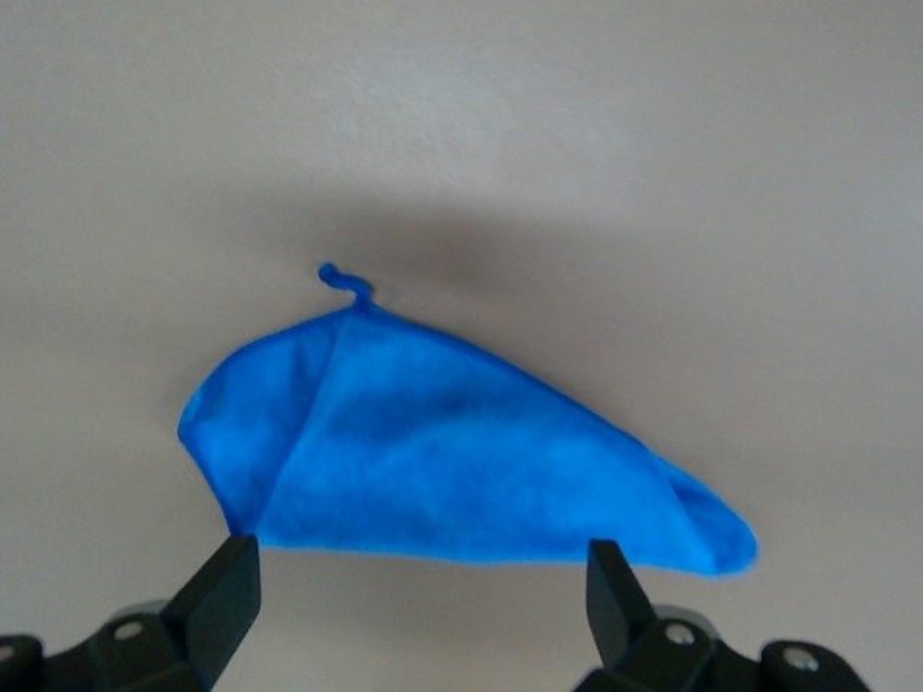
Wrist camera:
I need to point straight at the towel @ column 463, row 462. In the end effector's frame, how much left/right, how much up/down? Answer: Right 0.4 in; down 1.0 in.
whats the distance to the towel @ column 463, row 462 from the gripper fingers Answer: 6.3 in.
